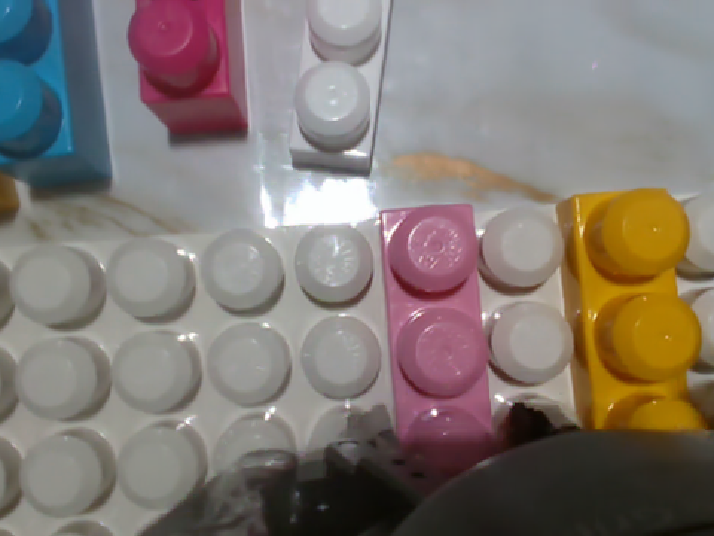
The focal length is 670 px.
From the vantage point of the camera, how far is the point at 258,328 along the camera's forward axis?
22.8cm

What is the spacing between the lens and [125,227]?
0.267 meters

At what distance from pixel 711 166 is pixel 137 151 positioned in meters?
0.228

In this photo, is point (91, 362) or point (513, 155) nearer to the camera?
point (91, 362)

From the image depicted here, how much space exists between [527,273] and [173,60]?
0.135 metres

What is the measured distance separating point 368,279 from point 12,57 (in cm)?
14.3

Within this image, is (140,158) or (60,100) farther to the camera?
(140,158)

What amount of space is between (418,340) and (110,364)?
11.2 cm

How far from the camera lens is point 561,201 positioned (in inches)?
9.67

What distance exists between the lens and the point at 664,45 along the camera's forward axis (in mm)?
275

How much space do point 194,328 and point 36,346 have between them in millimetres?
52

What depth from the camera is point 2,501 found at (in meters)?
0.225

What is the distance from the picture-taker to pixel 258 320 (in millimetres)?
237

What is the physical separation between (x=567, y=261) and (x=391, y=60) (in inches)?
4.21

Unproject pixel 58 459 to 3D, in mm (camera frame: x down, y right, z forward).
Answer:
(64, -100, 223)

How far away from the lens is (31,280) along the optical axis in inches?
8.86

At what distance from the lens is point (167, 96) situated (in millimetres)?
233

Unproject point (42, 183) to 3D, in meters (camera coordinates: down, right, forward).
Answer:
(-0.033, -0.123, 0.260)

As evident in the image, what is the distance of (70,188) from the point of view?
0.878 feet

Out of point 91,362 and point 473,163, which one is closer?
point 91,362

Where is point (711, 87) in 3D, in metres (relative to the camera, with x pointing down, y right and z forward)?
(-0.072, 0.140, 0.273)
